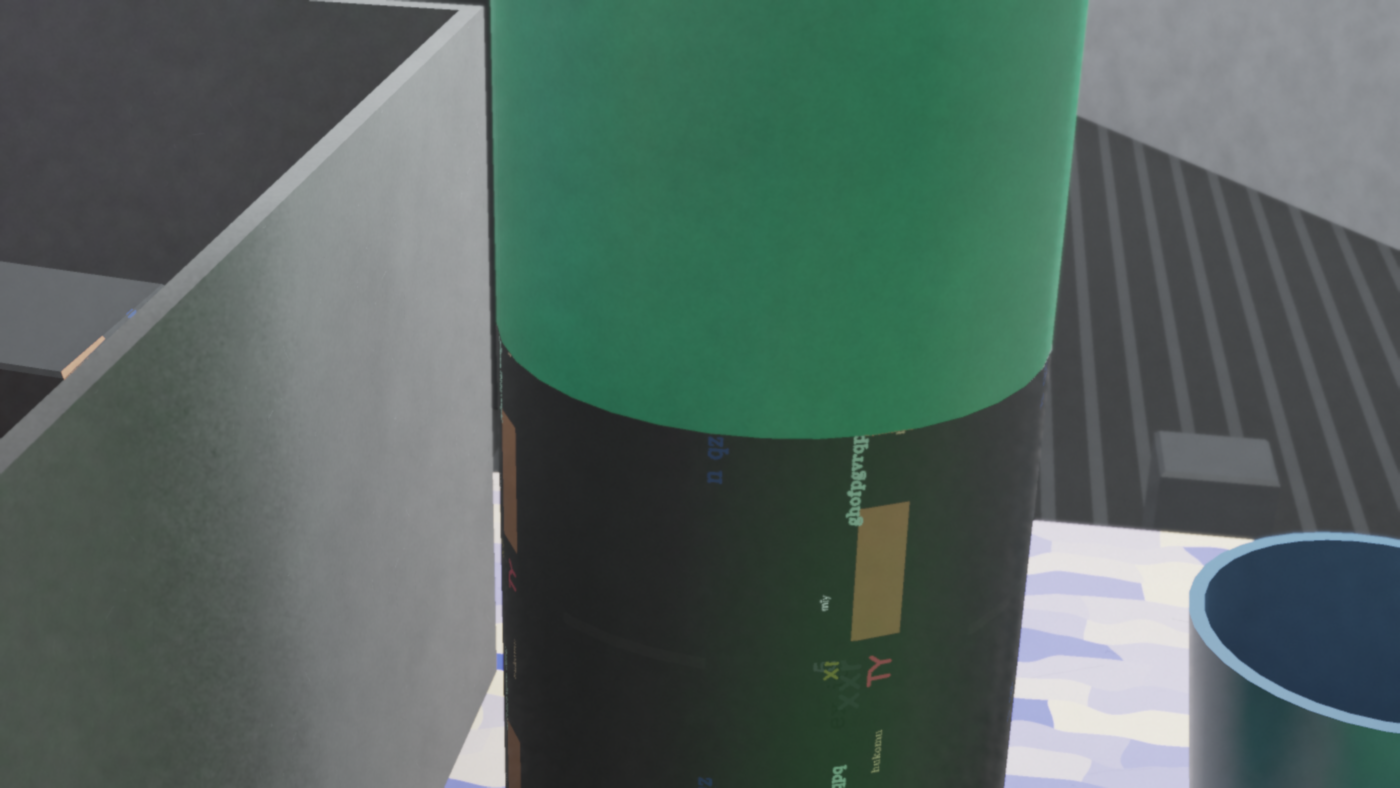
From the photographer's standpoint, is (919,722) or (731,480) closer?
(731,480)

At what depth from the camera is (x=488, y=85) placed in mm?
2283

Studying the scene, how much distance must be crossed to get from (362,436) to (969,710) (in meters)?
0.128

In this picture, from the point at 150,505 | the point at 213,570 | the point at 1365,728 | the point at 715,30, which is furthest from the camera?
the point at 1365,728

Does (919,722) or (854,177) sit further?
(919,722)

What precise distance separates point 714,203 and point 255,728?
0.413 ft

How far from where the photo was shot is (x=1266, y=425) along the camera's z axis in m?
2.473

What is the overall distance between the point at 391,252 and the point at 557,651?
10.4cm

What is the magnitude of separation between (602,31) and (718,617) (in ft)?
0.285

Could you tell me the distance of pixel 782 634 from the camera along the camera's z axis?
0.295 m

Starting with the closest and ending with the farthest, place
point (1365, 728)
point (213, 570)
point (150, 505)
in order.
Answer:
point (150, 505) → point (213, 570) → point (1365, 728)

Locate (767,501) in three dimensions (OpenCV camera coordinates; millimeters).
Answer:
(10, 15, 286)

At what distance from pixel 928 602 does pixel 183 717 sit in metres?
0.112

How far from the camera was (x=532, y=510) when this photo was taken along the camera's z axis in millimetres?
309

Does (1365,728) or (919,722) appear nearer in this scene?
(919,722)

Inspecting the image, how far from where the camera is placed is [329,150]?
0.345m

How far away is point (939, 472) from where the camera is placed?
0.291 metres

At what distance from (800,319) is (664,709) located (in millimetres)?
68

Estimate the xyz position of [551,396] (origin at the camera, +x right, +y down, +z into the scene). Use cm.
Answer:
(-2.2, 0.0, 29.6)

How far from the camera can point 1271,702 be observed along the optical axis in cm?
35.4

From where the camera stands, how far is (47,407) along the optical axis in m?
0.250

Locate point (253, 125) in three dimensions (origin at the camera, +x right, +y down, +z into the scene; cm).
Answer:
(-10.0, -6.0, 45.2)

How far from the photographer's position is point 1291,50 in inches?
124.34
